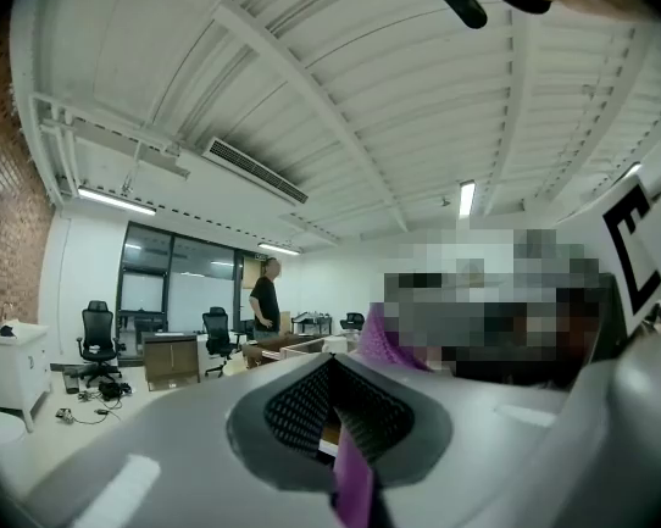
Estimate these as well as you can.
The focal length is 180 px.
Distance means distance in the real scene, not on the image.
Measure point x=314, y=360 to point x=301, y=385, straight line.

0.022 m

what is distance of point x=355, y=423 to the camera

0.080 m

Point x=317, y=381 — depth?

0.088 m

